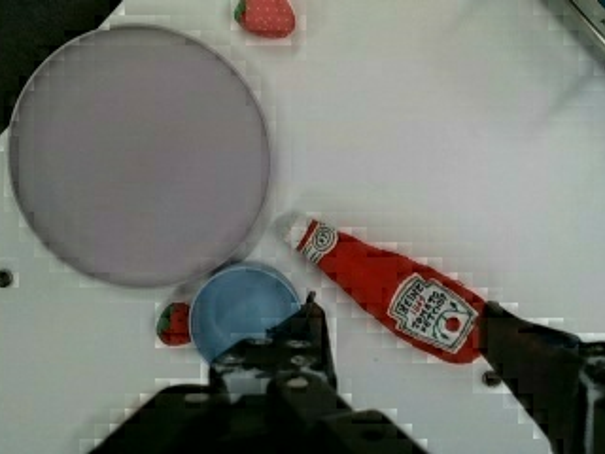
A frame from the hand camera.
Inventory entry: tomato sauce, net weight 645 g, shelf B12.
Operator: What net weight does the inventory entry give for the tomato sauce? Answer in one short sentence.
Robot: The entry gives a net weight of 645 g.
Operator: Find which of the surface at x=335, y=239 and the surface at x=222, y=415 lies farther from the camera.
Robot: surface at x=335, y=239
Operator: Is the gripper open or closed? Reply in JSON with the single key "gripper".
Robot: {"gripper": "open"}
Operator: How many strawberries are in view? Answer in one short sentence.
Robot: There are two strawberries in view.
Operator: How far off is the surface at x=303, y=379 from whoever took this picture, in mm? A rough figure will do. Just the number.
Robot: 113
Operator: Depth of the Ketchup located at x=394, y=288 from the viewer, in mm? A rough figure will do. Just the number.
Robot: 519
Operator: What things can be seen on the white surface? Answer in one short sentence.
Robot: There is a grey plate, a blue bowl, a red ketchup bottle and some strawberries.
